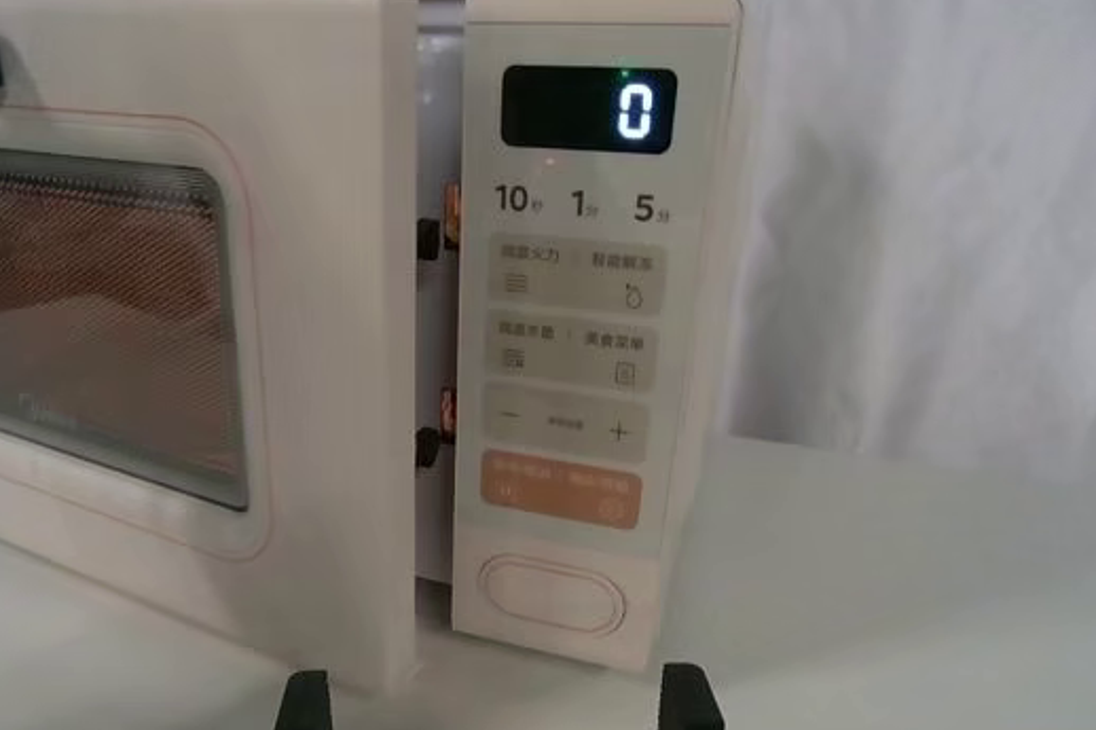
Let me know the length of the button seen at 553,591. Roughly is fine.
6 centimetres
what is distance of the control panel seen at 574,360 to the camera
Roughly is fine.
28 centimetres
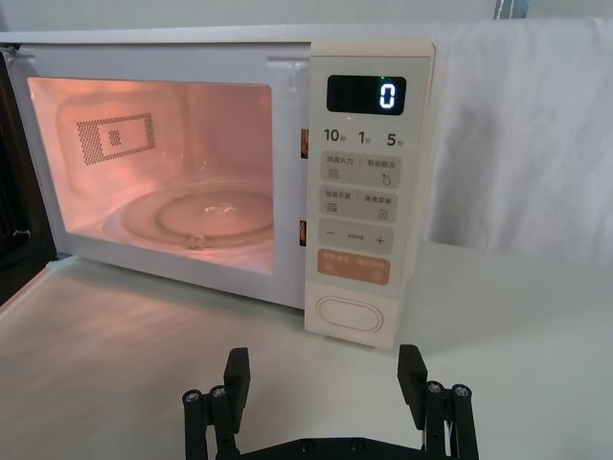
Let me know the length of the cream pill-shaped button seen at 351,313. Roughly is fine.
6 centimetres
what is distance of the cream pill-shaped button seen at 351,313 to the camera
Roughly is fine.
32 centimetres
